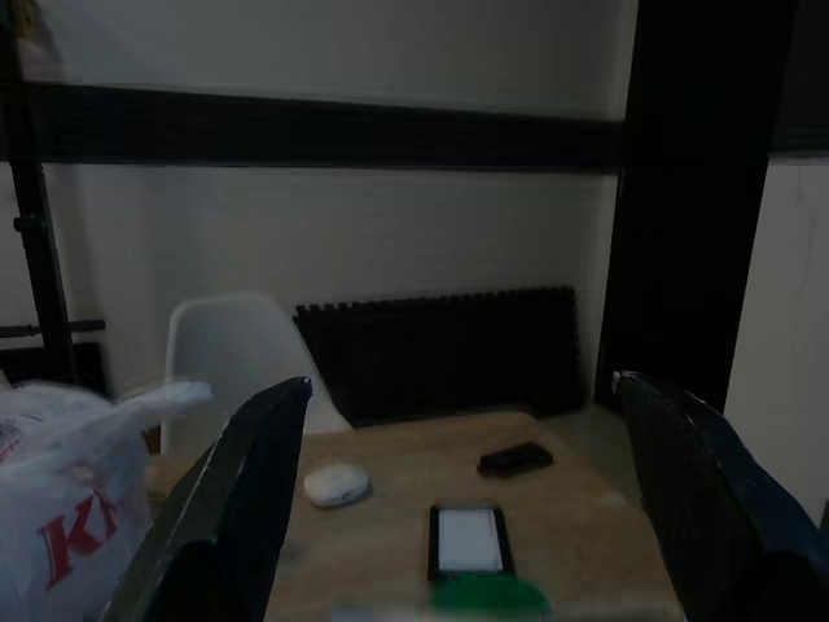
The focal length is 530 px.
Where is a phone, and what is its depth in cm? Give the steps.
Position in the image: (468, 534)
Opposite edges: (431, 543), (507, 536)
Size in pixels = √((507 − 431)² + (543 − 536)²) = 76 px
Physical size ≈ 8.1 cm
Distance from the camera = focal length × physical size / size in pixels = 530 × 8.1 / 76 = 56.5 cm
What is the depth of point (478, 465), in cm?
70.2
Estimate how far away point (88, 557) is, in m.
0.371
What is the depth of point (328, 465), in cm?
69.2
